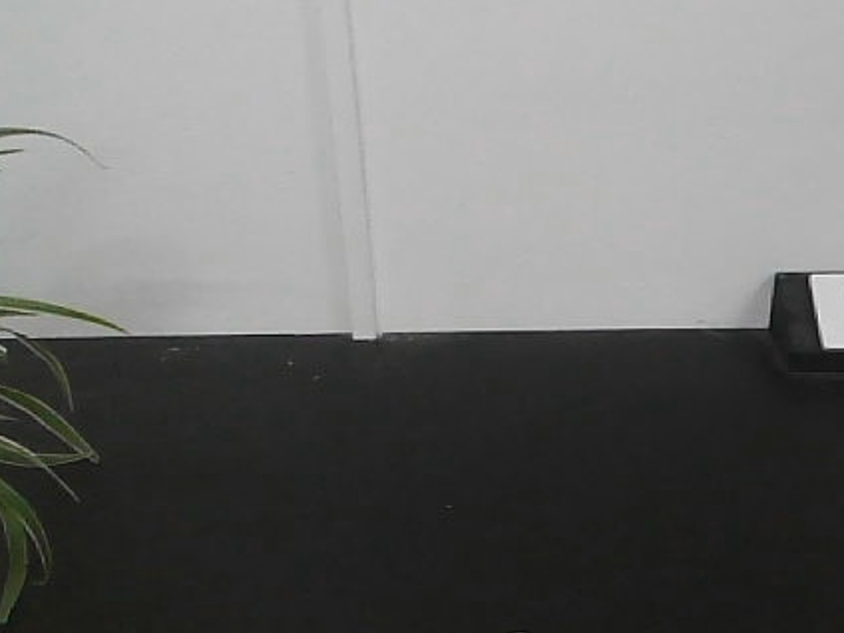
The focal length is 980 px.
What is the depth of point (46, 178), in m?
0.984
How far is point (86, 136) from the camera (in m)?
0.962
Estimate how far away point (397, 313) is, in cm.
104.7
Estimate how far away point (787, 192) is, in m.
0.992
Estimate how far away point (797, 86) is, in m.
0.944
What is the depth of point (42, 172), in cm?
98.0
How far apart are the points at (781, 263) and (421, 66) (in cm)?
41.8
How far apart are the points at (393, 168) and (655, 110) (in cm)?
26.6
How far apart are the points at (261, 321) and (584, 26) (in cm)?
46.3
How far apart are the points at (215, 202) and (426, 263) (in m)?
0.221
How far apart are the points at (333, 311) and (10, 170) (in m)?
0.344
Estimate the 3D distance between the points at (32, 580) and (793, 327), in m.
0.702
